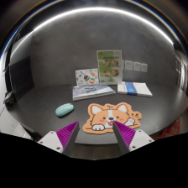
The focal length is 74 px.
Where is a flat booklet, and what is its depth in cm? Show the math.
Pixel: (92, 90)
Endpoints: (72, 94), (110, 87)
Span in pixels = sqrt((110 - 72)**2 + (94 - 87)**2) = 39 px
Physical span ~ 29.8 cm
Depth = focal length * physical span / span in pixels = 74 * 29.8 / 39 = 56.5 cm
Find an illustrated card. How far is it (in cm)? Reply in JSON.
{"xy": [109, 64], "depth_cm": 58.0}
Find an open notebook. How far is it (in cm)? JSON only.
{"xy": [135, 88], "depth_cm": 53.4}
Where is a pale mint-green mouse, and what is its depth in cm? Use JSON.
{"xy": [64, 109], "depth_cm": 33.9}
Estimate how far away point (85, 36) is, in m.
0.528
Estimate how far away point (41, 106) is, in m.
0.398
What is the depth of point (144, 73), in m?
0.659
